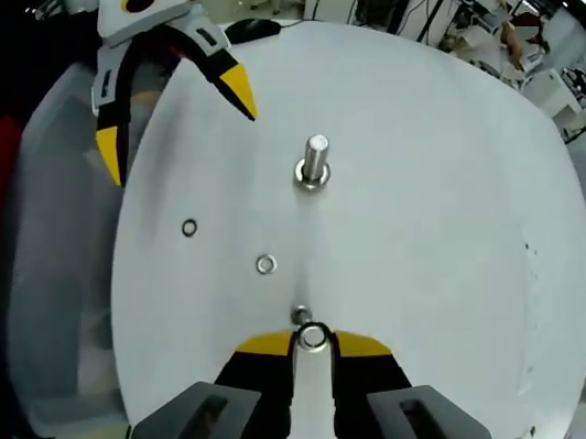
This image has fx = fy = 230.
Q1. Say which is more distant from the camera: the point at (467, 182) or the large bolt near (314, 160).
A1. point at (467, 182)

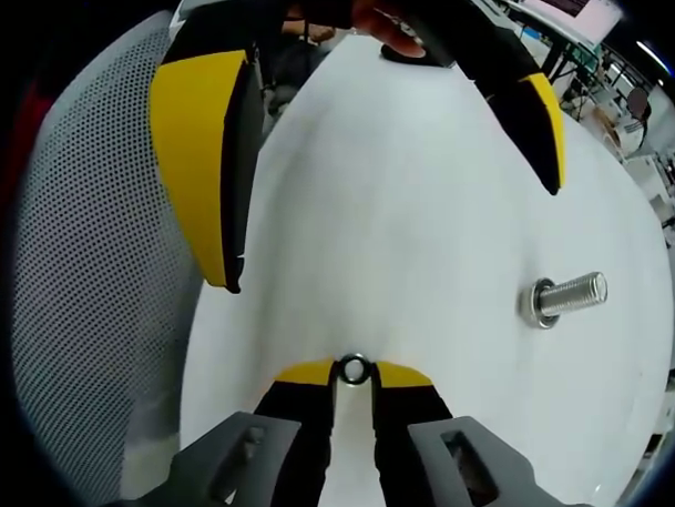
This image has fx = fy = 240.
Q2. Say which is more distant from the camera: the point at (386, 151) or the small washer near (355, 368).
A2. point at (386, 151)

